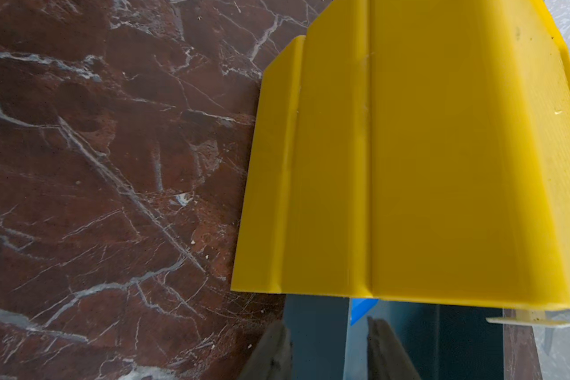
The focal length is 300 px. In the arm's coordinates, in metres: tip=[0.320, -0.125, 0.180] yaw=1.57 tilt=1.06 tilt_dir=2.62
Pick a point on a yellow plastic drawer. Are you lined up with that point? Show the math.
Yellow plastic drawer: pixel (426, 183)
Where the gripper would land if lowered vertically: (169, 316)
Gap right in the picture ≈ 0.037 m
Gap up in the picture ≈ 0.051 m
Picture right, in the arm's axes = (cos(yaw), sin(yaw)) = (cos(1.57), sin(1.57)) = (0.001, 1.000)
Picture up, in the arm's axes = (-sin(yaw), cos(yaw)) = (-1.000, 0.001)
Move = gap right · picture right + gap up · picture up = 0.037 · (0.001, 1.000) + 0.051 · (-1.000, 0.001) = (-0.051, 0.037) m
New position = tip + move = (0.320, -0.125) + (-0.051, 0.037) = (0.269, -0.088) m
Length of the move = √((-0.051)² + 0.037²) = 0.063 m
Lined up (within 0.02 m)? 0.063 ≥ 0.02, so no
